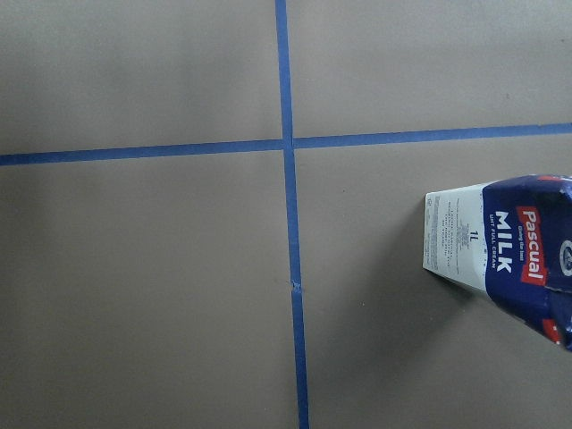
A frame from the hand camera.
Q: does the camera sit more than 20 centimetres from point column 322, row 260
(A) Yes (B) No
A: (A) Yes
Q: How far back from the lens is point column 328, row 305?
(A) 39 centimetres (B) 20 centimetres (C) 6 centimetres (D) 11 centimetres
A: (A) 39 centimetres
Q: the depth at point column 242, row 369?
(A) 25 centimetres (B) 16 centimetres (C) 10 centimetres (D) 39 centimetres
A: (D) 39 centimetres
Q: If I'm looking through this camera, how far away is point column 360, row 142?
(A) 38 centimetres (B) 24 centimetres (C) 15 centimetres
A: (A) 38 centimetres
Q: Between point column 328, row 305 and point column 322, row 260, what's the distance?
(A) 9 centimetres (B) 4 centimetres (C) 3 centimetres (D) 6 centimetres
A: (B) 4 centimetres
